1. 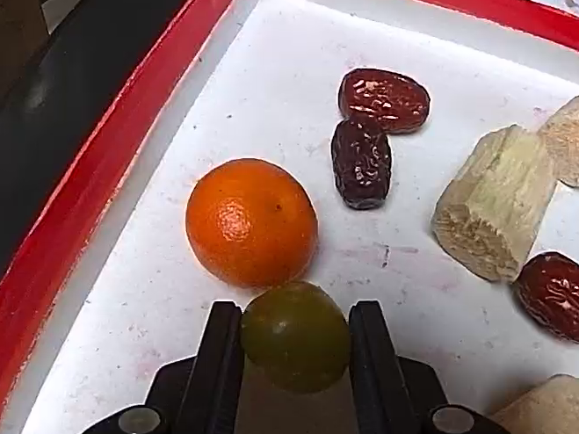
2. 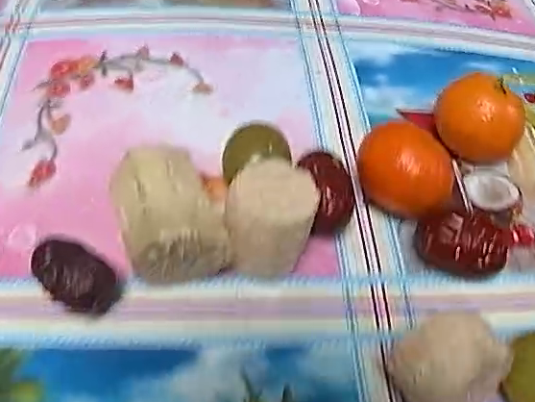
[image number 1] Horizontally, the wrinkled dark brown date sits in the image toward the right.
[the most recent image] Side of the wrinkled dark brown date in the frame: left.
